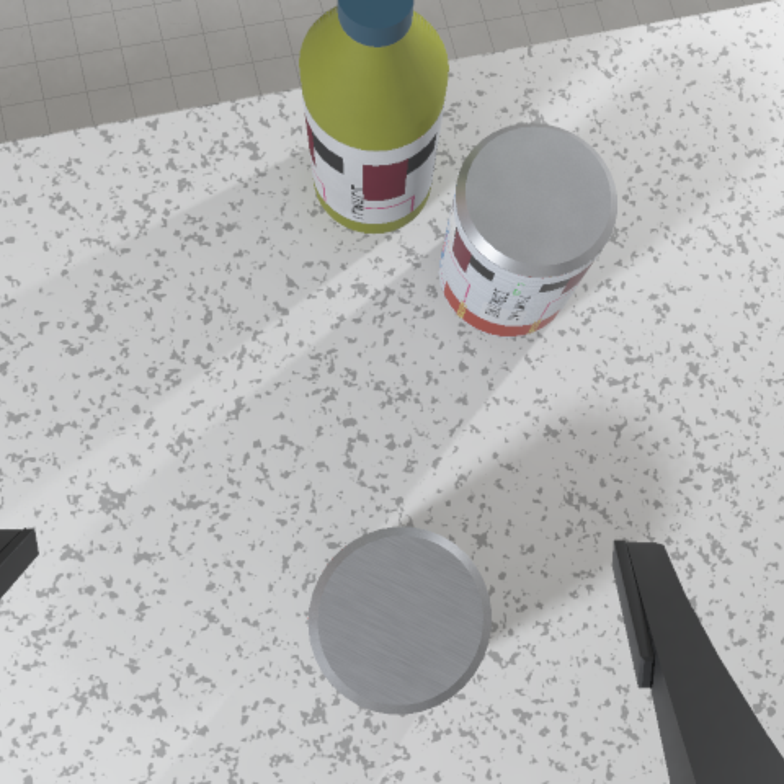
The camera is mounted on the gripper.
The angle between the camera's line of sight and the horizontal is 78°.
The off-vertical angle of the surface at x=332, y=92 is 30°.
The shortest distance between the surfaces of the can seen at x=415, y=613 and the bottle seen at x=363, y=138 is 6.6 inches.
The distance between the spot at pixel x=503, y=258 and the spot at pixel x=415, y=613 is 6.1 inches.
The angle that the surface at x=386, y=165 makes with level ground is 90°.
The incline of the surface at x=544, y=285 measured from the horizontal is 90°.
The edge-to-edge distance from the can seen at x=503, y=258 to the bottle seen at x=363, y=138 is 0.8 inches.
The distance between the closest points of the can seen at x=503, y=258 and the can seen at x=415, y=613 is 4.7 inches.
